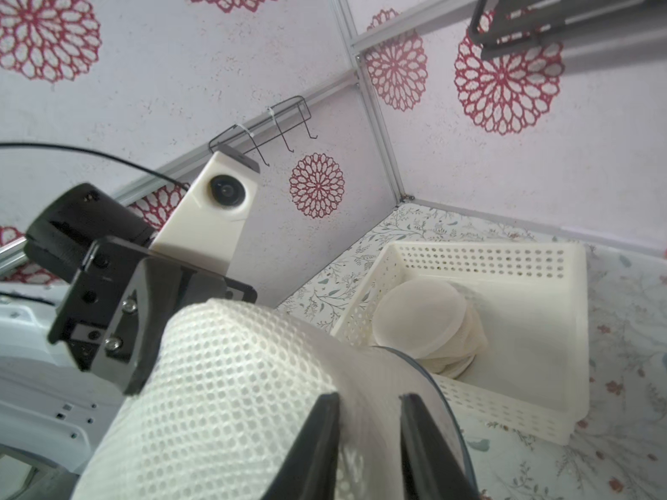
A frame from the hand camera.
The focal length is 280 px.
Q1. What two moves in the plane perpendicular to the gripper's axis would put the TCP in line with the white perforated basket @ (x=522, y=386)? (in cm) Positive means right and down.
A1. [20.6, 23.7]

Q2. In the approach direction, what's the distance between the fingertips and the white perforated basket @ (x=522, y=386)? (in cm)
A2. 20.5

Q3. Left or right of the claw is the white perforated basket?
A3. right

